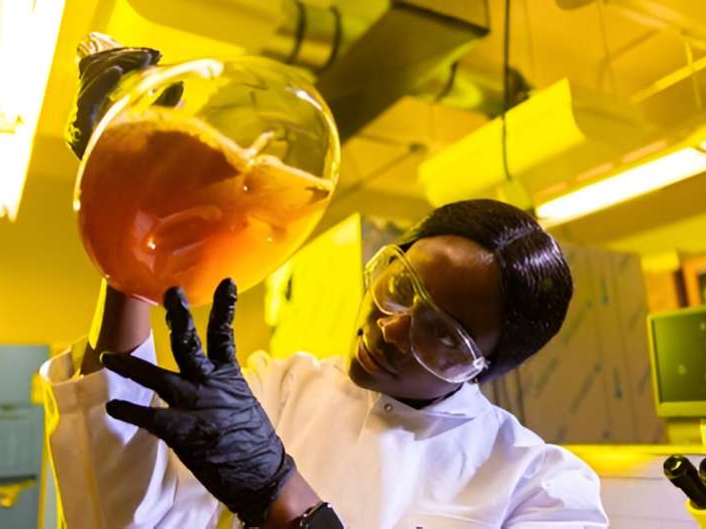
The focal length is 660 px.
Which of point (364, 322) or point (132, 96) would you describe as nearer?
point (132, 96)

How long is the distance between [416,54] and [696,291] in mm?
2401

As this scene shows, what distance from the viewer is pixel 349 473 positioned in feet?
3.57

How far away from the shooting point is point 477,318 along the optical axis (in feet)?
3.39

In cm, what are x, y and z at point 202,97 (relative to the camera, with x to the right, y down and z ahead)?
(-16, -18, 70)

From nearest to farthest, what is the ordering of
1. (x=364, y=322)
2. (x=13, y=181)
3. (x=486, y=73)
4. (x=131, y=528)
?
(x=131, y=528) < (x=364, y=322) < (x=13, y=181) < (x=486, y=73)

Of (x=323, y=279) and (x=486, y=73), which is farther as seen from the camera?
(x=486, y=73)

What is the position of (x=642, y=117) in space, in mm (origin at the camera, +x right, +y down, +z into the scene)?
(1011, -514, 2299)

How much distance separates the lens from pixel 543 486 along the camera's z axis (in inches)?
41.2

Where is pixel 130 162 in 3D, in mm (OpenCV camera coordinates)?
(-221, -101, 654)

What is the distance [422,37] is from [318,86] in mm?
440

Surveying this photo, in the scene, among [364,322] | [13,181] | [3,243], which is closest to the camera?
[364,322]

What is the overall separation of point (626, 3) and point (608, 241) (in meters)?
3.03

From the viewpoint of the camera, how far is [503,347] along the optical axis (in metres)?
1.08

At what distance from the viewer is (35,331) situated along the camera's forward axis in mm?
3724

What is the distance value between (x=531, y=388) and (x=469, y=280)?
1.16 metres

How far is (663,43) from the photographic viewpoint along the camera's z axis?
3186mm

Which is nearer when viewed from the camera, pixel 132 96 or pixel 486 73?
pixel 132 96

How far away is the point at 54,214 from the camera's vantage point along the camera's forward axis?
3933 mm

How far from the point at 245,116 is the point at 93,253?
0.70 ft

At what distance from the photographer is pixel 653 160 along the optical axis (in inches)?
89.1

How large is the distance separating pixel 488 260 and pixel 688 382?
152 centimetres

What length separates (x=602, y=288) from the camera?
7.85 ft
